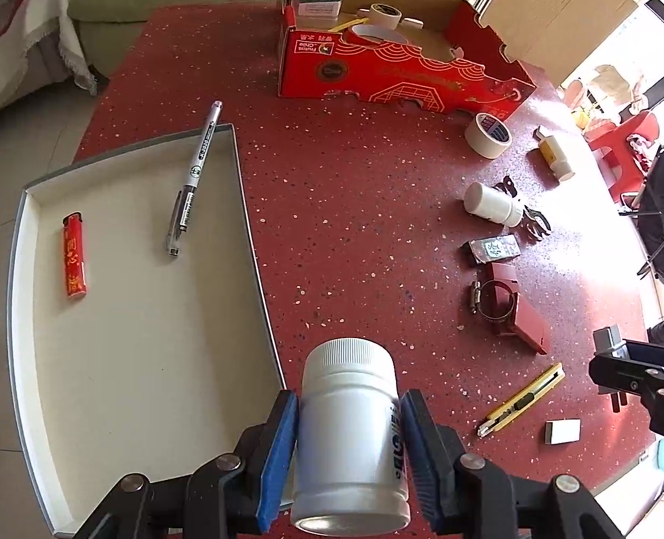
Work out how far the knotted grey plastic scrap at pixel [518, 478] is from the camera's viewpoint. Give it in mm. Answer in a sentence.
There isn't a knotted grey plastic scrap in this view.
Point to a white bottle, then give the depth in mm.
[349, 433], 92 millimeters
